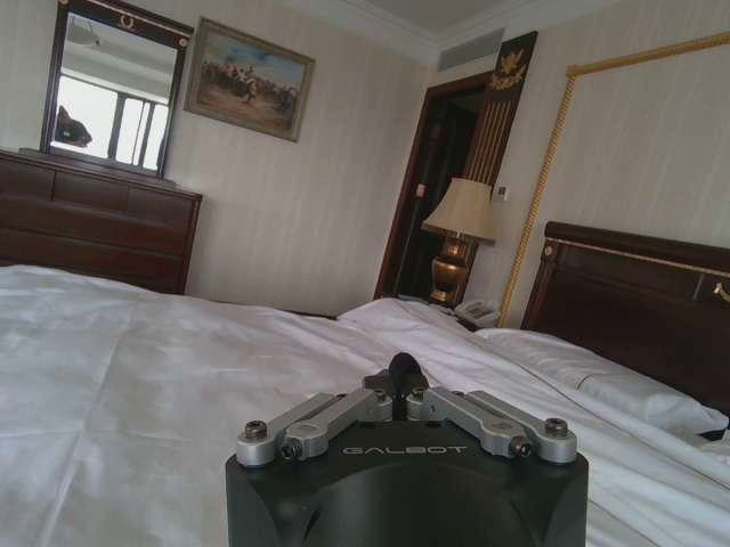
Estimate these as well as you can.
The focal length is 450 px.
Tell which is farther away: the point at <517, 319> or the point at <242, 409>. The point at <517, 319>.
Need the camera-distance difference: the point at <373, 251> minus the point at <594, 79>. ~1.63 m.
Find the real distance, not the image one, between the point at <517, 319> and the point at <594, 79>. ~1.25 m.
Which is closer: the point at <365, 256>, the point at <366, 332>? The point at <366, 332>.
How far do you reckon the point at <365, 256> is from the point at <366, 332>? ~2.22 m.
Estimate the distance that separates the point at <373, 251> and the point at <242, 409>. ~3.04 m.
